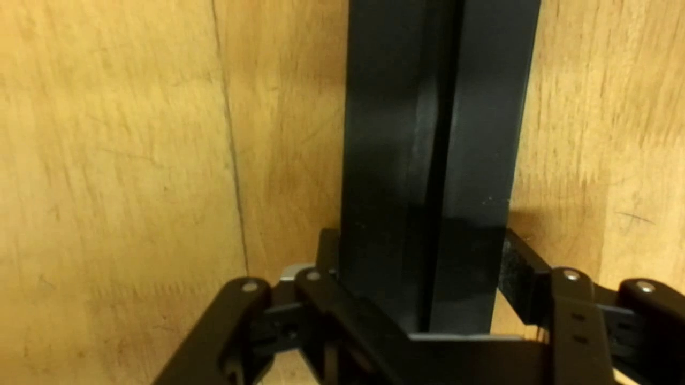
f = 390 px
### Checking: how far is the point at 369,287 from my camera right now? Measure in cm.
From the lens, the point at 369,287 is about 15.4 cm away.

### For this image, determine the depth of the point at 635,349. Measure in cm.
The depth of the point at 635,349 is 11.4 cm.

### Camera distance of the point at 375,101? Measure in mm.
Relative to the camera, the point at 375,101 sits at a depth of 135 mm.

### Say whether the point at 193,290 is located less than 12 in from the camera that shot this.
yes

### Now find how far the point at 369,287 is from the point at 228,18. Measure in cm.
The point at 228,18 and the point at 369,287 are 11.6 cm apart.

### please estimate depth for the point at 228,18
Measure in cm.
In camera coordinates, the point at 228,18 has a depth of 14.8 cm.

